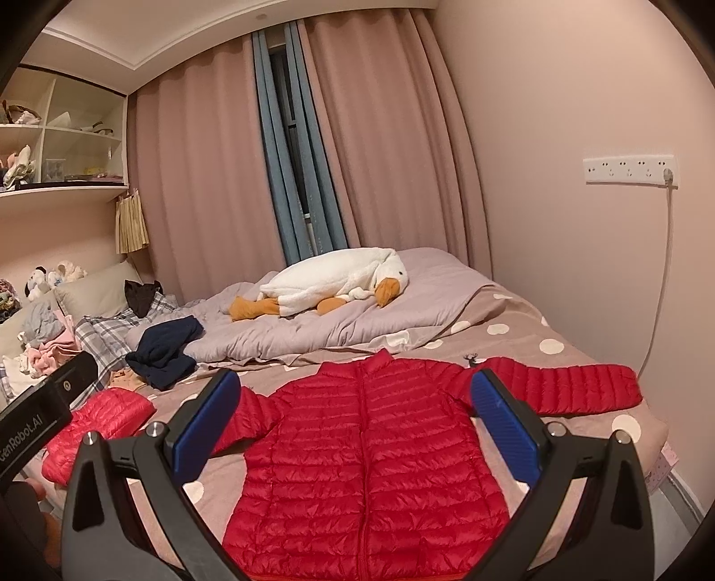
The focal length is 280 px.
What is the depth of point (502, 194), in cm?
128.4
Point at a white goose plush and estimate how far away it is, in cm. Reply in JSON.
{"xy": [326, 281], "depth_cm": 98.7}
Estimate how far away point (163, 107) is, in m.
1.255
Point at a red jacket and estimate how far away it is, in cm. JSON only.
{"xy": [368, 479], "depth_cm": 33.1}
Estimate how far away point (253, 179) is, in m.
1.466
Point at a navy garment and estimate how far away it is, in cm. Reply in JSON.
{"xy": [157, 359], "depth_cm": 78.6}
